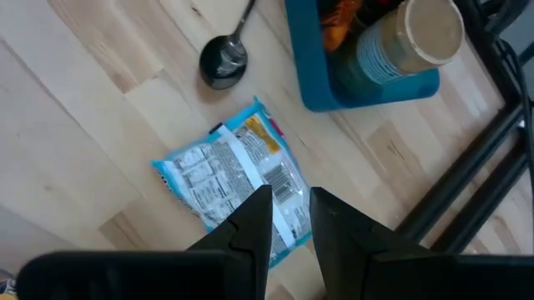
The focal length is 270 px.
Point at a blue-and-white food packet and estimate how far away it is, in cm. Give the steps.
Pixel: (232, 177)
Edge pixels: (203, 220), (296, 162)
Size in the image = sqrt((296 - 203)**2 + (220 - 162)**2) = 110 px
Real size ~ 9.6 cm
Depth = focal length * real size / size in the image = 270 * 9.6 / 110 = 23.6 cm
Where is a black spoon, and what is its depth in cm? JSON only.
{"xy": [223, 57], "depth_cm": 24.3}
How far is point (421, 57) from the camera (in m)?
0.200
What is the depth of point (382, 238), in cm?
6.4
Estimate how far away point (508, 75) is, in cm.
36.9
